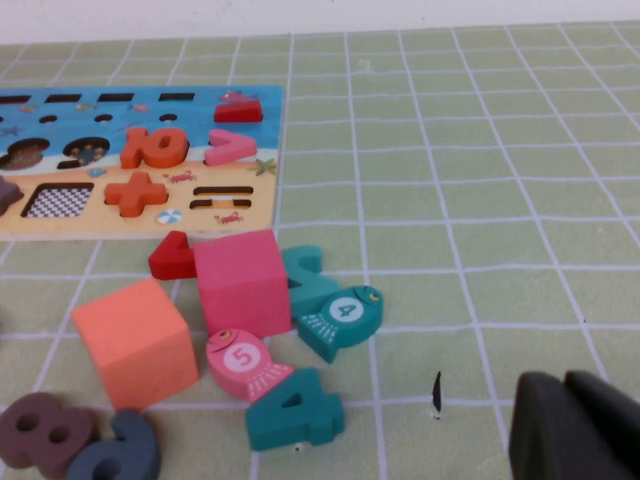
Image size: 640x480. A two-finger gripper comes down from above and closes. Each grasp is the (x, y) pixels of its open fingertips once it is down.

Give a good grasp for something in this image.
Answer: [[222, 101], [258, 133]]

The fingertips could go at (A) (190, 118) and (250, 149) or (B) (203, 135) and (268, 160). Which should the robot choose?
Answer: B

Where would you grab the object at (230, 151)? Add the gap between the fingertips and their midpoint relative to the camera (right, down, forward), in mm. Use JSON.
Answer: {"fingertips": [[199, 133], [254, 171]], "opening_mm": 65, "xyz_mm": [-58, -65, 407]}

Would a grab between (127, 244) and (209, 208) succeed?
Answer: No

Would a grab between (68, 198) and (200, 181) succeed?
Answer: Yes

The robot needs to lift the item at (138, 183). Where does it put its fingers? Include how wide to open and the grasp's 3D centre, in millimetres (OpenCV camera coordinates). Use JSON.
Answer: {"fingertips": [[97, 219], [174, 183]], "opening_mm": 52, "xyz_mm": [-104, -28, 363]}

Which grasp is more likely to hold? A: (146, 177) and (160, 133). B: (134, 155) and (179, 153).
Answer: A

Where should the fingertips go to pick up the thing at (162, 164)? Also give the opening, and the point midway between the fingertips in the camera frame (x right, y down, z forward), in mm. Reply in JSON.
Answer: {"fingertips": [[112, 155], [201, 154]], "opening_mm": 59, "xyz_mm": [-103, -62, 404]}

